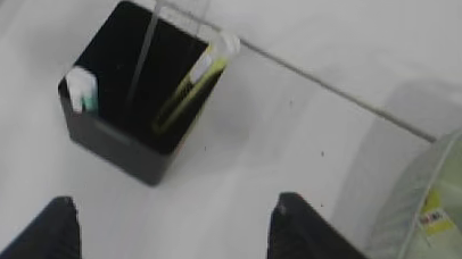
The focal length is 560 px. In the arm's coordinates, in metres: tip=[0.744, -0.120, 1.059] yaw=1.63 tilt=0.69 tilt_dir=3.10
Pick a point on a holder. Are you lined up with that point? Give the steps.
Holder: at (112, 133)
Going straight down, the gripper lands at: (131, 234)
Offset right in the image ≈ -0.015 m
Offset up in the image ≈ 0.056 m
Image right, in the arm's axes = (cos(yaw), sin(yaw)) = (cos(1.63), sin(1.63)) = (-0.059, 0.998)
Image up, in the arm's axes = (-sin(yaw), cos(yaw)) = (-0.998, -0.059)
Move = offset right * image right + offset up * image up = -0.015 * (-0.059, 0.998) + 0.056 * (-0.998, -0.059) = (-0.055, -0.018) m
New position = tip + move = (0.744, -0.120) + (-0.055, -0.018) = (0.689, -0.138) m
Length of the move = sqrt((-0.055)^2 + (-0.018)^2) = 0.058 m
Lined up (within 0.02 m)? 0.058 >= 0.02, so no
